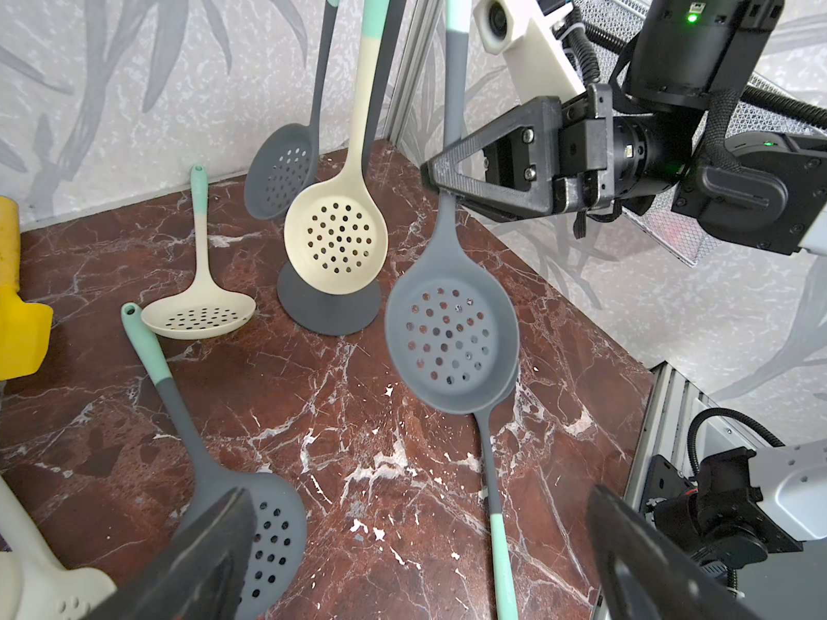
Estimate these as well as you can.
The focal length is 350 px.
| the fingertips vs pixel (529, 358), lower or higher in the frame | lower |
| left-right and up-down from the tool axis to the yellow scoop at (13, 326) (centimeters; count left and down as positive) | 37, 7 |
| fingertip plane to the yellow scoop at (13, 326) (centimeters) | 21 |
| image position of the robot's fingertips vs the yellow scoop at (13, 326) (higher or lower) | lower |
